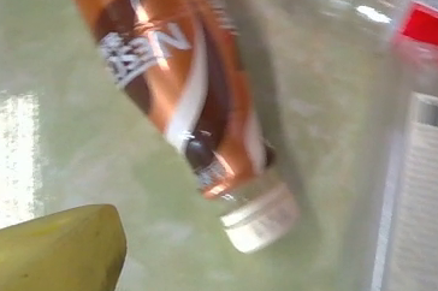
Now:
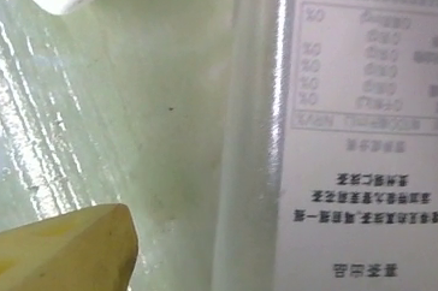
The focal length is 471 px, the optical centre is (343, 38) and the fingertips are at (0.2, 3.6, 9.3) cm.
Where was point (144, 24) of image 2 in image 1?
[279, 260]
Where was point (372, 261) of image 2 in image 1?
out of view
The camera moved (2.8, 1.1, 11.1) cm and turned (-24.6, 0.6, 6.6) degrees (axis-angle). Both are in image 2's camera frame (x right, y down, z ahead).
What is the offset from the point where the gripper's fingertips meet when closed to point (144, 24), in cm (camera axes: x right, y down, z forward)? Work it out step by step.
Same point in image 1: (279, 260)
Lens distortion: small
Without the rotation = (279, 260) rotated by (24.6, -0.6, -6.6) degrees = (293, 49)
Parallax in x = 293 - 144 = 149 px
Pixels from centre = 293 - 343 = -50 px
Depth = (focal length * move right - pixels from centre * move ahead) / parallax = (471 * 2.8 - (-50) * 11.1) / 149 = (1318.8 - (-555)) / 149 = 1873.8 / 149 = 12.6 cm
Right of the camera = (x - centre x) * depth / focal length = (144 - 343) * 12.6 / 471 = -5.3 cm
Down from the camera = (y - centre y) * depth / focal length = (24 - 38) * 12.6 / 471 = -0.4 cm
From the fingertips = (right, down, depth) - fingertips = (-5.3, -0.4, 12.6) - (0.2, 3.6, 9.3) = (-5.5, -4.0, 3.3) cm
Between the fingers? no
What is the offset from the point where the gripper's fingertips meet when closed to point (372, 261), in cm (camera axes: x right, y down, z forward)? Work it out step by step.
Same point in image 1: out of view, so can't triangulate
Depth by eye: about 8.5 cm
Right of the camera = (x - centre x) * depth / focal length = (372 - 343) * 8.5 / 471 = 0.5 cm
Down from the camera = (y - centre y) * depth / focal length = (261 - 38) * 8.5 / 471 = 4.0 cm
From the fingertips = (right, down, depth) - fingertips = (0.5, 4.0, 8.5) - (0.2, 3.6, 9.3) = (0.3, 0.4, -0.8) cm
Between the fingers? yes
